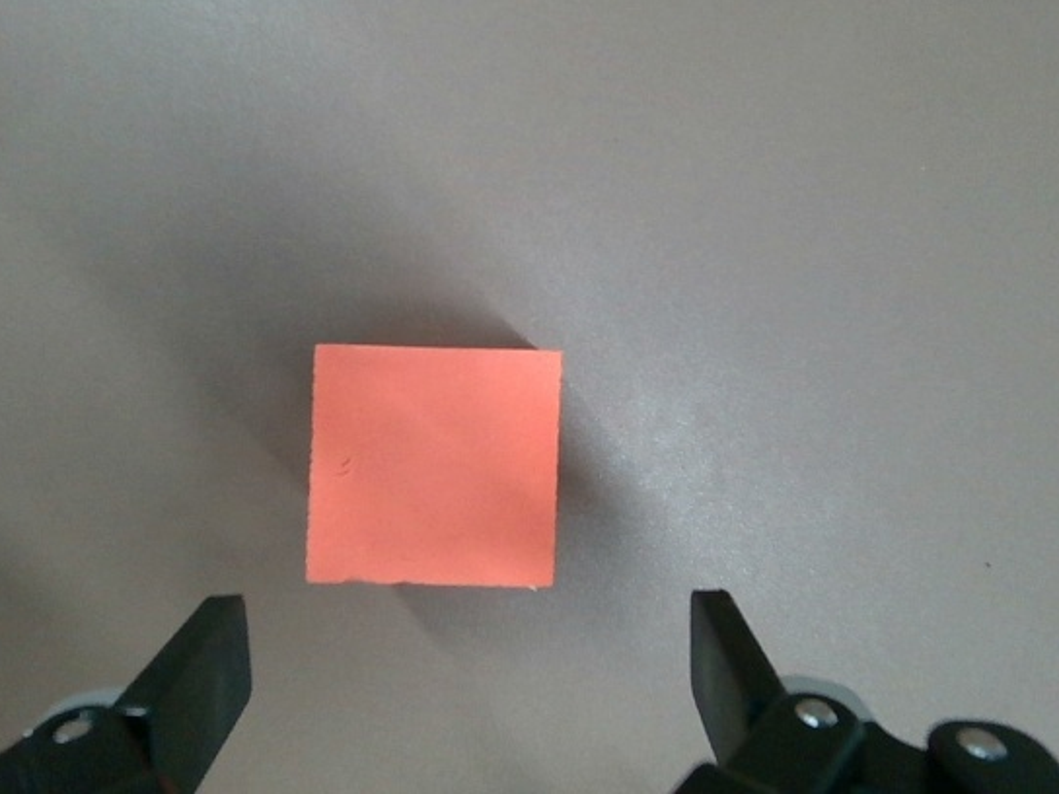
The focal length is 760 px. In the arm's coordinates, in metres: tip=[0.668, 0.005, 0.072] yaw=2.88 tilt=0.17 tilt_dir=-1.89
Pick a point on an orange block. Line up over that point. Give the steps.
Orange block: pixel (437, 466)
Spot straight below the gripper: (474, 578)
Error right in the picture ≈ -0.008 m
Error up in the picture ≈ 0.028 m
Picture right, in the arm's axes = (cos(yaw), sin(yaw)) = (cos(2.88), sin(2.88)) = (-0.966, 0.259)
Picture up, in the arm's axes = (-sin(yaw), cos(yaw)) = (-0.259, -0.966)
Move = error right × picture right + error up × picture up = -0.008 × (-0.966, 0.259) + 0.028 × (-0.259, -0.966) = (0.000, -0.029) m
Target = tip + move = (0.668, 0.005) + (0.000, -0.029) = (0.668, -0.024) m
Length of the move = √(0.000² + (-0.029)²) = 0.029 m
Lined up already (within 0.02 m)? 0.029 ≥ 0.02, so no
